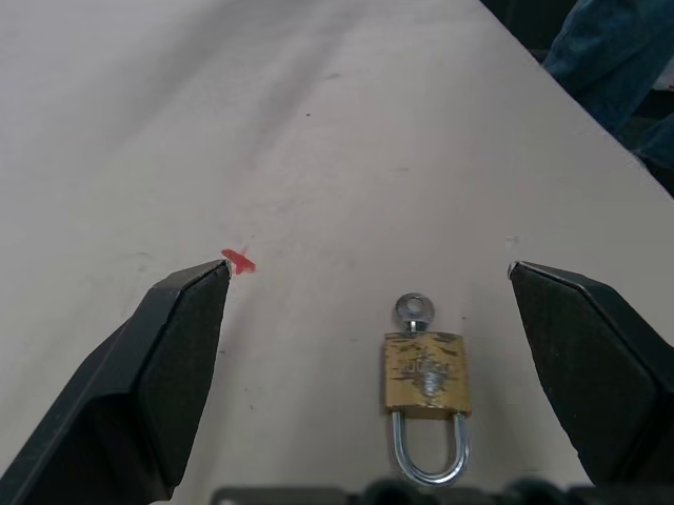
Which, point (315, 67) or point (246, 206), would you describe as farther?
point (315, 67)

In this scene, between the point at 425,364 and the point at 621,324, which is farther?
the point at 425,364

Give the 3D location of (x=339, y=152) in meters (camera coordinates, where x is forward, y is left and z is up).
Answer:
(0.175, -0.001, 0.043)

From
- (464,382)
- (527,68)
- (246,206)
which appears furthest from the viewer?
(527,68)

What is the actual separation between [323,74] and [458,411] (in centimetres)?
17.9

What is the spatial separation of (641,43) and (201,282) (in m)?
0.81

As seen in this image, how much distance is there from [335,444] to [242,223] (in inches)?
3.33

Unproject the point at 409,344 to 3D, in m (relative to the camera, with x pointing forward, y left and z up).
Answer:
(0.113, -0.020, -0.025)

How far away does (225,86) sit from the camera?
21.5cm

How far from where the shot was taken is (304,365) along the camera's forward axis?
11.8 centimetres

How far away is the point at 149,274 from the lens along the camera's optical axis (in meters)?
0.14

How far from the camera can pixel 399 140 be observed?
178 mm

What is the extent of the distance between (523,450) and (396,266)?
0.207 ft

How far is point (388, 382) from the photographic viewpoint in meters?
0.11

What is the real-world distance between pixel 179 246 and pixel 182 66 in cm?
13.5

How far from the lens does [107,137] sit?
192mm

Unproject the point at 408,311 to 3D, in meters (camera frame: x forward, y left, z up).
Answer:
(0.125, -0.021, -0.018)

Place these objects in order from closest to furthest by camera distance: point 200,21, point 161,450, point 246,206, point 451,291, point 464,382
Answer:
1. point 161,450
2. point 464,382
3. point 451,291
4. point 246,206
5. point 200,21

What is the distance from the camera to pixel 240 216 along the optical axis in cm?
15.6

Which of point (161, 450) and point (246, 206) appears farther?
point (246, 206)

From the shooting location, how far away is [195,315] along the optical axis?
0.263 ft

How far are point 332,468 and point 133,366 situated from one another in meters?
0.06

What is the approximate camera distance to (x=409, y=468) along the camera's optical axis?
99mm
